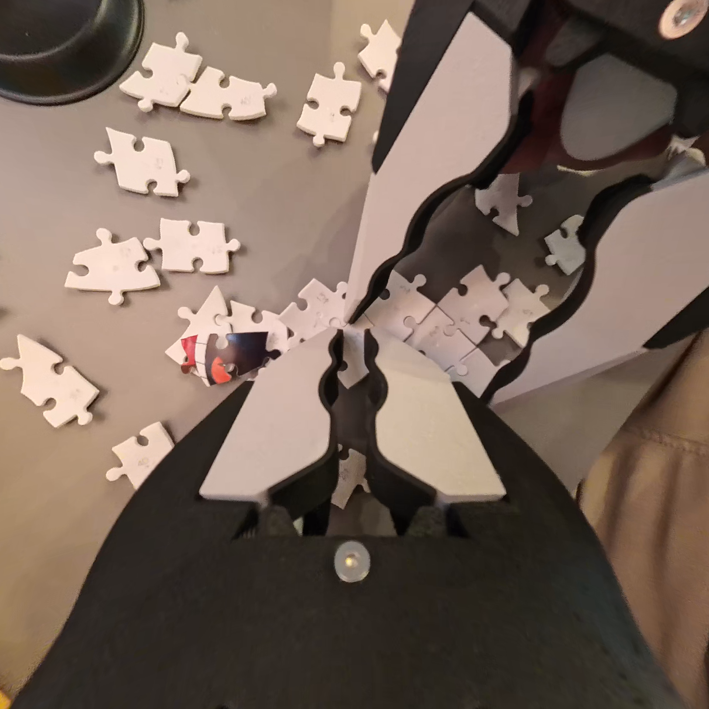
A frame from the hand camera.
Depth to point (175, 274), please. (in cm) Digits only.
14.2
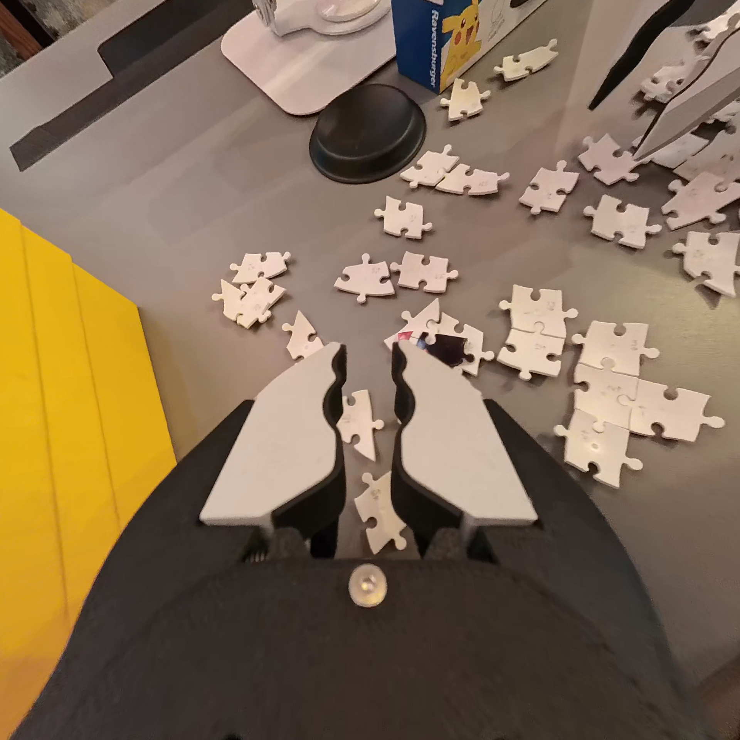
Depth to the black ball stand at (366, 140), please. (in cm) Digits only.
22.4
